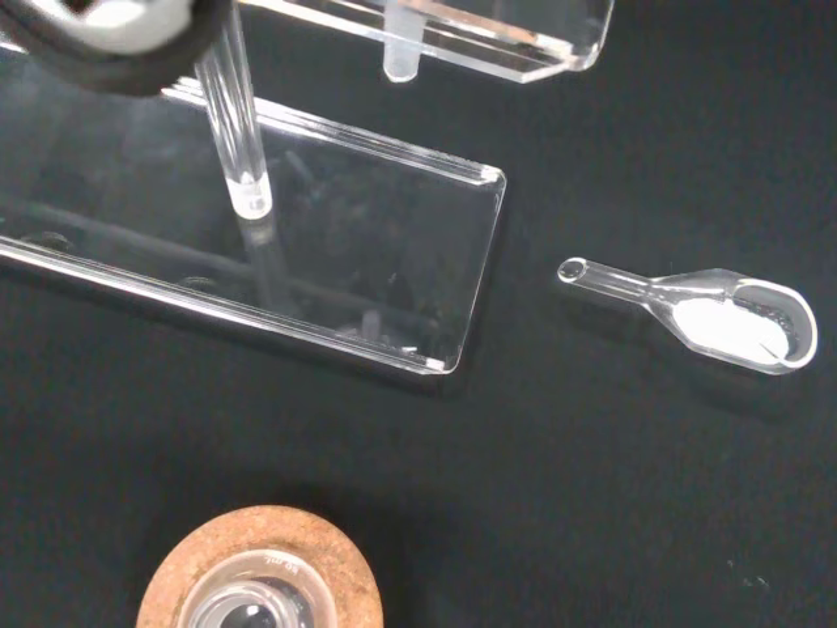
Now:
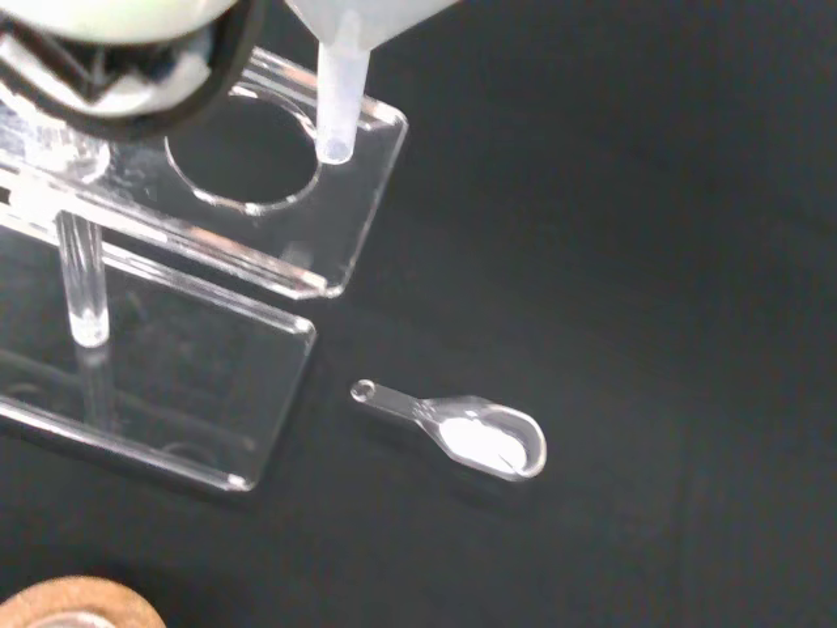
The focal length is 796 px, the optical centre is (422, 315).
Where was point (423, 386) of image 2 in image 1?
[643, 259]
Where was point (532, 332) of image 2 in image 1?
[783, 181]
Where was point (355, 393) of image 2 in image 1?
[562, 273]
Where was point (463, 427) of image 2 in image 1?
[706, 308]
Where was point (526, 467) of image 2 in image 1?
[790, 356]
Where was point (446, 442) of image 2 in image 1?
[682, 329]
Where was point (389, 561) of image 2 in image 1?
[617, 473]
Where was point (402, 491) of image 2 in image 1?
[627, 388]
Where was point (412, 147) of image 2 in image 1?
out of view
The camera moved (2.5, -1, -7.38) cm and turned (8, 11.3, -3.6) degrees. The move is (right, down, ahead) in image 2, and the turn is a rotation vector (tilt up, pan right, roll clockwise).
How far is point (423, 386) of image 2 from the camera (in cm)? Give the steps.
Match in image 1: (643, 259)
Lens distortion: small
With the camera's turn undone = (643, 259) rotated by (-8, -11.3, 3.6) degrees = (480, 379)
Disparity in x = 480 − 423 = 57 px
Pixels from centre = 480 − 422 = 58 px
Depth = (focal length × move right − pixels from centre × move ahead) ÷ disparity = (796 × 2.5 − 58 × (-7.38)) ÷ 57 = (1990 − (-428.04)) ÷ 57 = 2418.04 ÷ 57 = 42.4 cm
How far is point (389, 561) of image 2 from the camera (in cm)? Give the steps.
Match in image 1: (617, 473)
Lens distortion: small
With the camera's turn undone = (617, 473) rotated by (-8, -11.3, 3.6) degrees = (447, 594)
Disparity in x = 447 − 389 = 58 px
Pixels from centre = 447 − 422 = 25 px
Depth = (focal length × move right − pixels from centre × move ahead) ÷ disparity = (796 × 2.5 − 25 × (-7.38)) ÷ 58 = (1990 − (-184.5)) ÷ 58 = 2174.5 ÷ 58 = 37.5 cm
